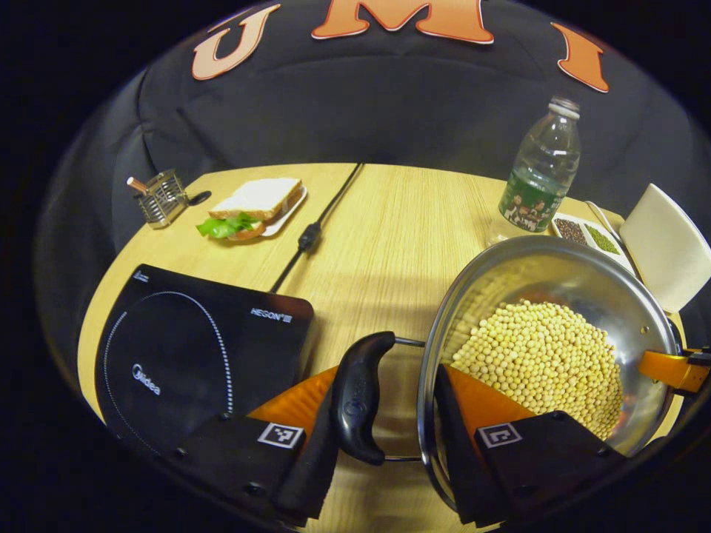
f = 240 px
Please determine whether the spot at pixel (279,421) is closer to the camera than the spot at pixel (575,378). Yep
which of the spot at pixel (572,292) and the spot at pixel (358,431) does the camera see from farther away The spot at pixel (572,292)
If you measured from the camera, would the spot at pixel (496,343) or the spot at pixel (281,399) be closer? The spot at pixel (281,399)
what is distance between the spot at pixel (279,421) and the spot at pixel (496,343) 17 cm
